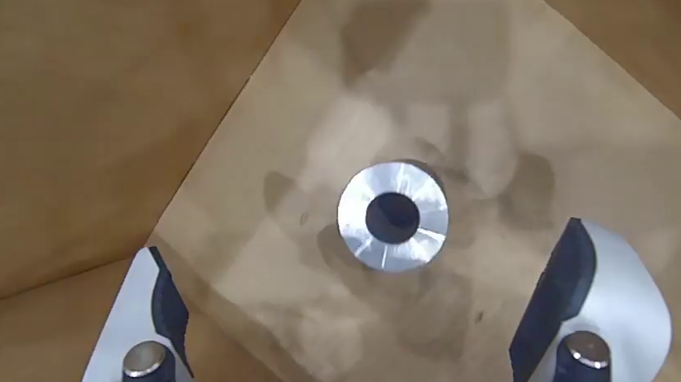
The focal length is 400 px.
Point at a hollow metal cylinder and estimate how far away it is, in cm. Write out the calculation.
Location: (392, 215)
Edges: (337, 216), (448, 216)
Size in pixels = 448 − 337 = 111 px
Actual size ≈ 3.8 cm
Distance = focal length × actual size / size in pixels = 400 × 3.8 / 111 = 13.7 cm
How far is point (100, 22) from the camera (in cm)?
11.4
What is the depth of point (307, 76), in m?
0.19
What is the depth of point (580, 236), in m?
0.08
